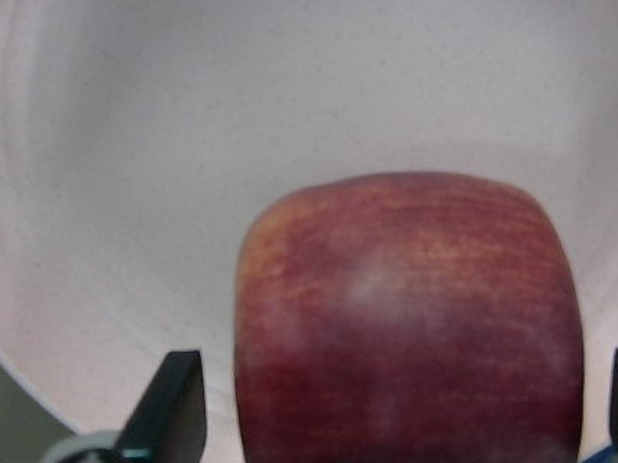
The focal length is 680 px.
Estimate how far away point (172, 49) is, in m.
0.161
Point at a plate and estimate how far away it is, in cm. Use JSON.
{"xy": [149, 47], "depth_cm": 16.1}
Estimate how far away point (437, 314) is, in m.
0.113
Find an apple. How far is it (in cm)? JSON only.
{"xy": [410, 326], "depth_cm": 11.2}
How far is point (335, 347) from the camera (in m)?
0.113
